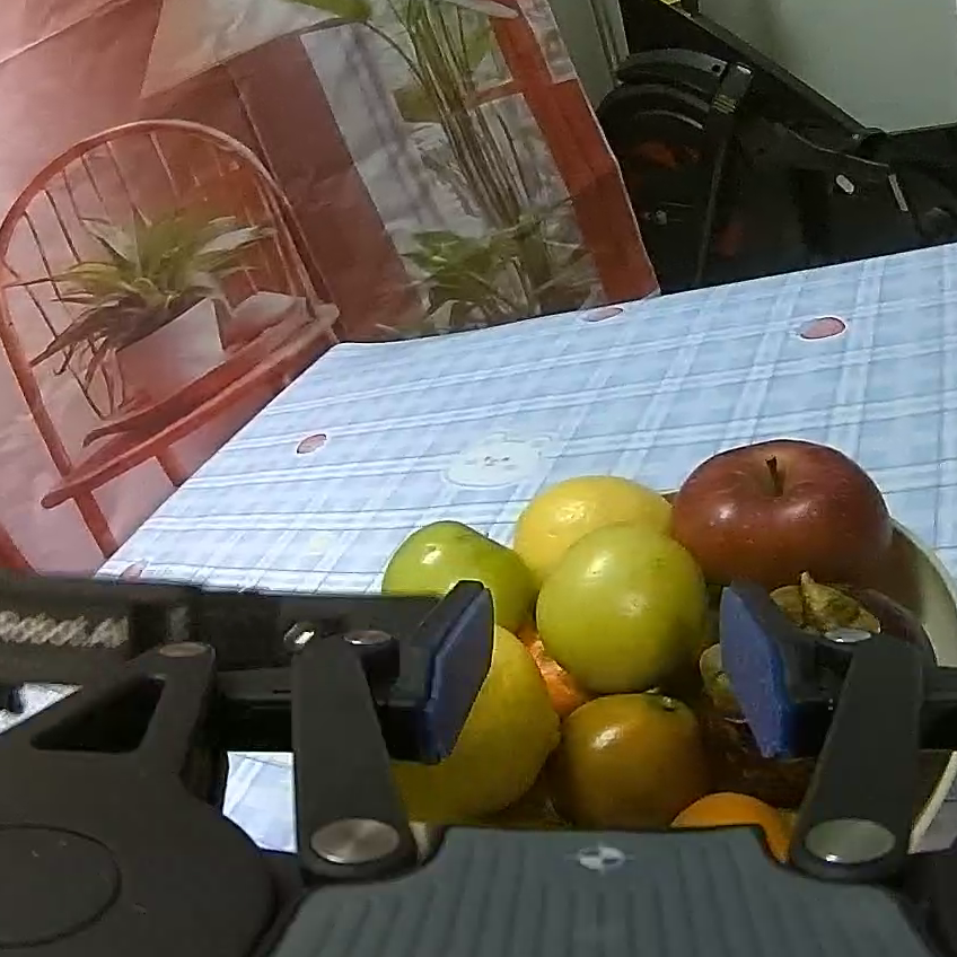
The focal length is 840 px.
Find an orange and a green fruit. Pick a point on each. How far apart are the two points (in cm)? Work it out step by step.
Orange: pixel (631, 754), depth ≈ 19.4 cm
Green fruit: pixel (619, 623), depth ≈ 21.0 cm
Gap in the image plane ≈ 3.0 cm
Depth gap = 21.0 - 19.4 = 1.6 cm
Total distance = sqrt(gap in the image plane^2 + depth gap^2) = sqrt(3.0^2 + 1.6^2) = 3.4 cm
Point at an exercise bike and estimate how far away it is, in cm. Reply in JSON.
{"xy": [801, 104], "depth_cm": 111.5}
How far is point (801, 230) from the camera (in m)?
1.254
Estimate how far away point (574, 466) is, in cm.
40.3
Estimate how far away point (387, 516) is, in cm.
42.2
